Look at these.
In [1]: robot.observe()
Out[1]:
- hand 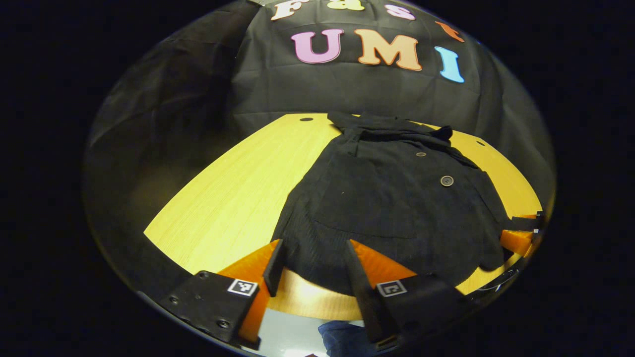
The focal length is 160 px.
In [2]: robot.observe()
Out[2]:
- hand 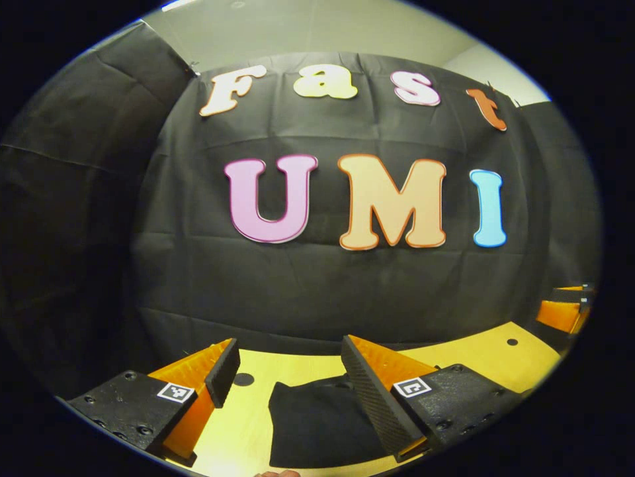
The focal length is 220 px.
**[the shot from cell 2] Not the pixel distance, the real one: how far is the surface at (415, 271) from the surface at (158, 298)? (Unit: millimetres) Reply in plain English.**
Straight line: 875 mm.

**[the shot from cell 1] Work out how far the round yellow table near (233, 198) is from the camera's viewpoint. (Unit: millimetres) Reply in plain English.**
Roughly 199 mm.

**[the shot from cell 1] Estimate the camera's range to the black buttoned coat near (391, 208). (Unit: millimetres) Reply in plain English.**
Maybe 170 mm.

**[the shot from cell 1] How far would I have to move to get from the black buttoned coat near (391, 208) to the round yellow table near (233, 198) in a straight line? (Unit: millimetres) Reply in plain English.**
Roughly 210 mm in a straight line.

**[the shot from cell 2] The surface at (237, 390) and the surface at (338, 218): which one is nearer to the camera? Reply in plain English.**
Closer: the surface at (237, 390)

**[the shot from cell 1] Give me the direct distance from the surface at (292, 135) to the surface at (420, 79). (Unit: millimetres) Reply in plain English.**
754 mm or so.

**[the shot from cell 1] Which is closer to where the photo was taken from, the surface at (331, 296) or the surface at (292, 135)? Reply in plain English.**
The surface at (331, 296), by the look of it.

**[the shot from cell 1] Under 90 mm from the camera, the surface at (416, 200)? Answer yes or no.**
no

